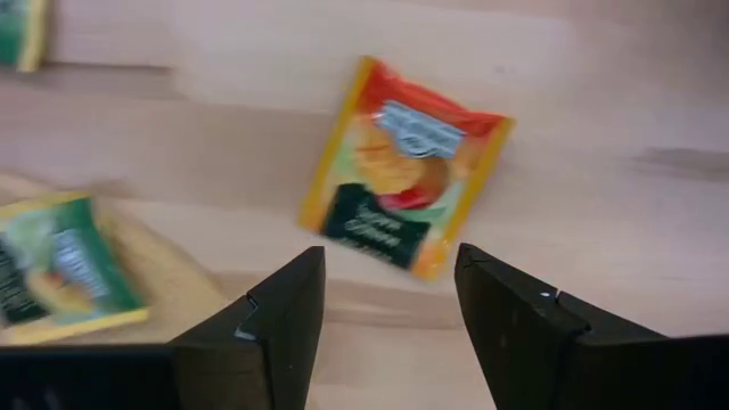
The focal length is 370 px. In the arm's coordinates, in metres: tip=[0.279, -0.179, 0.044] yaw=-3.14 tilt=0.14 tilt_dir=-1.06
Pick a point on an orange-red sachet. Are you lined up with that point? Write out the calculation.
Orange-red sachet: pixel (401, 169)
Where the gripper would land: (395, 217)
Offset right in the picture ~ 0.002 m
Offset up in the picture ~ 0.021 m
Picture right, in the arm's axes = (cos(yaw), sin(yaw)) = (cos(-3.14), sin(-3.14)) = (-1.000, -0.002)
Picture up, in the arm's axes = (-sin(yaw), cos(yaw)) = (0.002, -1.000)
Move = offset right * picture right + offset up * picture up = 0.002 * (-1.000, -0.002) + 0.021 * (0.002, -1.000) = (-0.002, -0.021) m
New position = tip + move = (0.279, -0.179) + (-0.002, -0.021) = (0.277, -0.200) m
Length of the move = sqrt((-0.002)**2 + (-0.021)**2) = 0.021 m
Lined up (within 0.02 m)? 0.021 >= 0.02, so no
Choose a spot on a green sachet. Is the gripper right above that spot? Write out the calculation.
Green sachet: pixel (57, 268)
Where the gripper would land: (395, 217)
Offset right in the picture ~ -0.146 m
Offset up in the picture ~ -0.023 m
Picture right, in the arm's axes = (cos(yaw), sin(yaw)) = (cos(-3.14), sin(-3.14)) = (-1.000, -0.002)
Picture up, in the arm's axes = (-sin(yaw), cos(yaw)) = (0.002, -1.000)
Move = offset right * picture right + offset up * picture up = -0.146 * (-1.000, -0.002) + (-0.023) * (0.002, -1.000) = (0.146, 0.023) m
New position = tip + move = (0.279, -0.179) + (0.146, 0.023) = (0.425, -0.156) m
Length of the move = sqrt(0.146**2 + 0.023**2) = 0.148 m
Lined up (within 0.02 m)? 0.148 >= 0.02, so no
